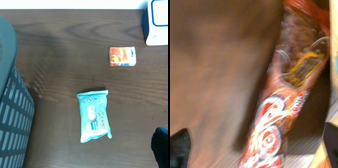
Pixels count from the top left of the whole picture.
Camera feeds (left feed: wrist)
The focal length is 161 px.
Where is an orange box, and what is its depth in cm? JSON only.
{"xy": [122, 57], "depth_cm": 47.3}
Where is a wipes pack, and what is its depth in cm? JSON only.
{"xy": [94, 115], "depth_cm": 40.2}
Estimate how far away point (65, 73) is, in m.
0.49
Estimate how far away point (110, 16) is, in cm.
57.3
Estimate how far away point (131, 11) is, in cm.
57.5
